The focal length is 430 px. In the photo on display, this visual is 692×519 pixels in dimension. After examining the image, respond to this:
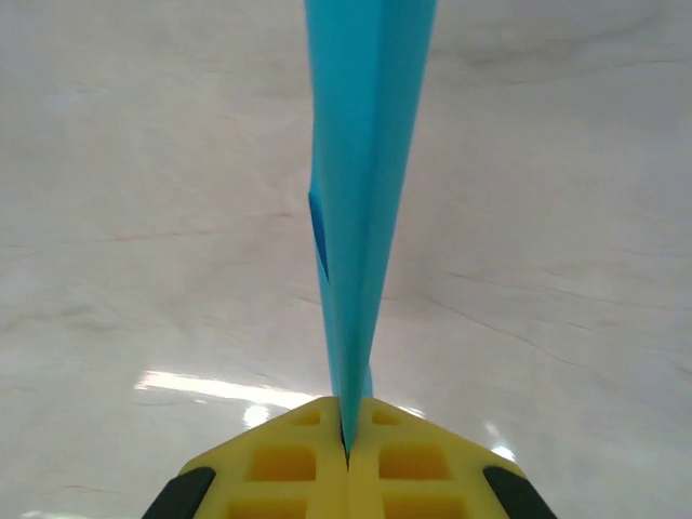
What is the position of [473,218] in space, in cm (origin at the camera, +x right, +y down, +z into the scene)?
(6.8, -2.2, 21.9)

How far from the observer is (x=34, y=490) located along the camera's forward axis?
10.55 inches

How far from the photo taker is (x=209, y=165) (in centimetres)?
22.7

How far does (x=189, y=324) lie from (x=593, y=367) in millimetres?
223

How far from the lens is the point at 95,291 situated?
24.3 centimetres

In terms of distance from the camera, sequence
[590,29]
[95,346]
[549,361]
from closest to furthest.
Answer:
[590,29]
[549,361]
[95,346]

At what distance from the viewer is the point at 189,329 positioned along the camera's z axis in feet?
0.794

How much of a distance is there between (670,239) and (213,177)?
0.781ft

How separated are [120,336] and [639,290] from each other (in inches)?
11.27

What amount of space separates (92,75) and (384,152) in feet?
0.528

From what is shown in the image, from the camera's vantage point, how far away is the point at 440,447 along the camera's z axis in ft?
0.225

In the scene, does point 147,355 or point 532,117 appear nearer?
point 532,117

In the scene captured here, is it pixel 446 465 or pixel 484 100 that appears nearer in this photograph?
pixel 446 465

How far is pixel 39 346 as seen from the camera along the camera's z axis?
9.92 inches

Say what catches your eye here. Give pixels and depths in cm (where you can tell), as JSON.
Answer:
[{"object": "narrow paper plane", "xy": [362, 195]}, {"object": "pale marbled table", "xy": [130, 216], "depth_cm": 23.5}]

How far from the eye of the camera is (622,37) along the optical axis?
0.657 feet

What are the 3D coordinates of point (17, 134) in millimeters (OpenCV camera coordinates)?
(-179, -70, 233)

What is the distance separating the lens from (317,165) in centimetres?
21.9
